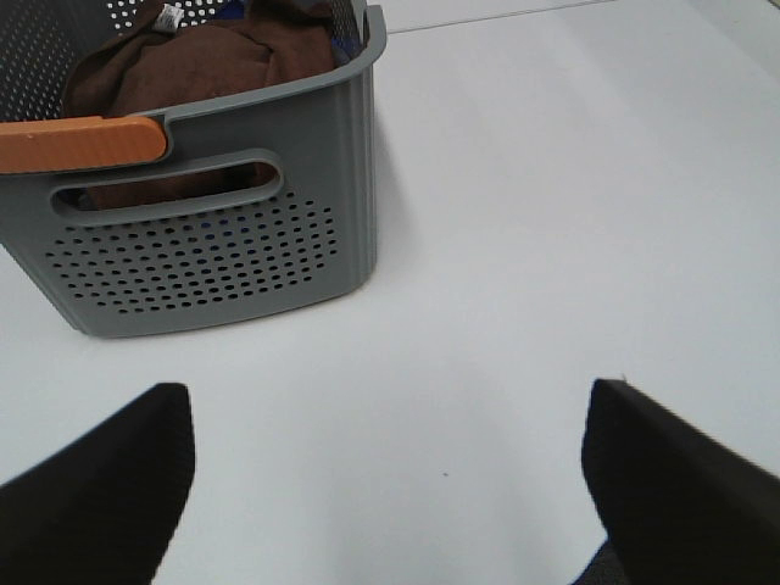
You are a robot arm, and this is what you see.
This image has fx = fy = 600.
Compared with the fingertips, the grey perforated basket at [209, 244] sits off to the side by 0.104 m left.
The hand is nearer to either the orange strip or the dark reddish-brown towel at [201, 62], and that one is the orange strip.
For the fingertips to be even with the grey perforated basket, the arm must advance 0.243 m.
